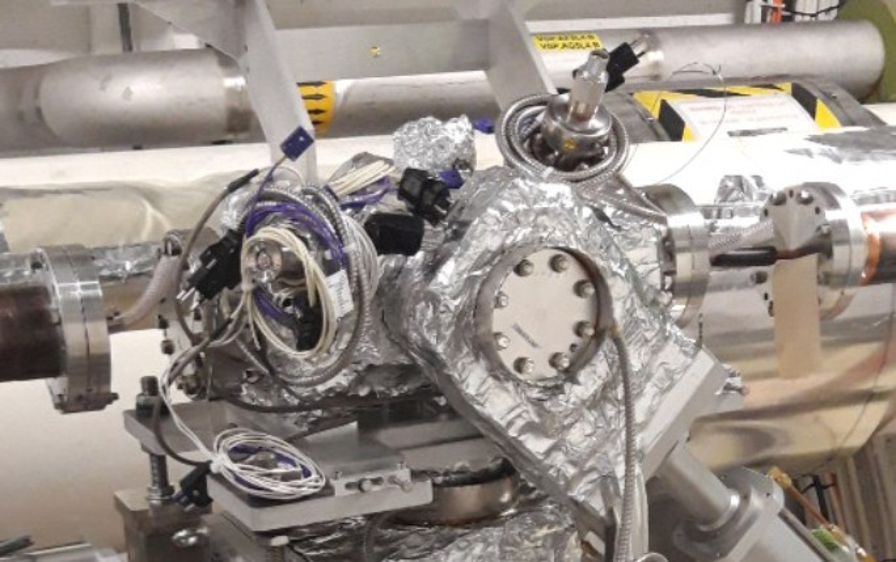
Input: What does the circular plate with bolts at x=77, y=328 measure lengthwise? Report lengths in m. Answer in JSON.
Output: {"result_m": 0.15}
